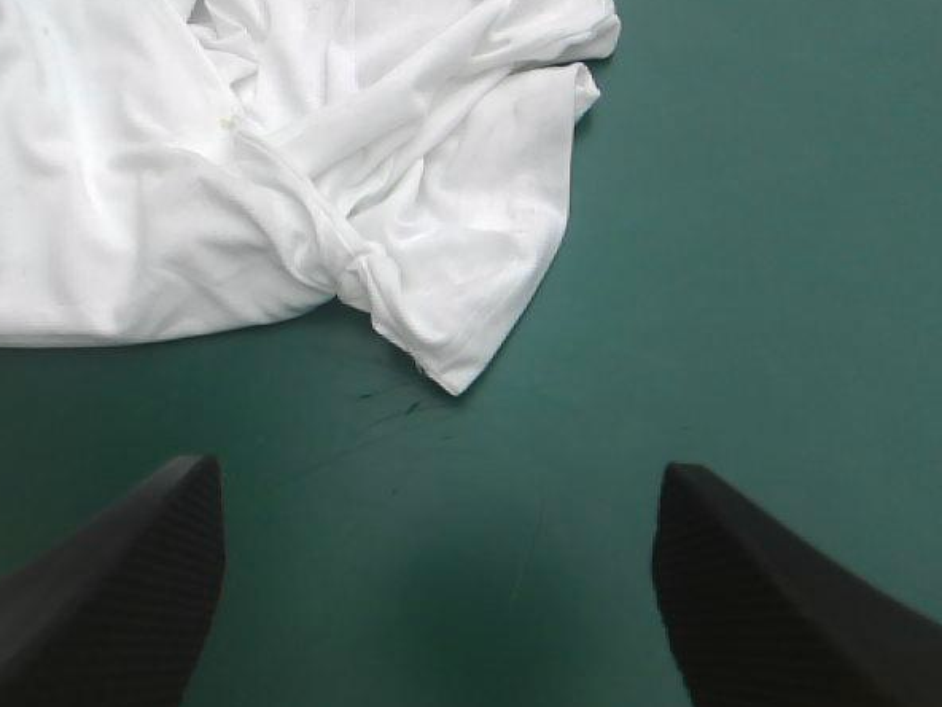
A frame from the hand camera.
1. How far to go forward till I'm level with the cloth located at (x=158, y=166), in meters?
0.210 m
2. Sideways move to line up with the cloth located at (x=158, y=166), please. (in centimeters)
left by 11.0 cm
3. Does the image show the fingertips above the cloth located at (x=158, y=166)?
no
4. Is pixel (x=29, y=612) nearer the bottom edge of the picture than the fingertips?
yes
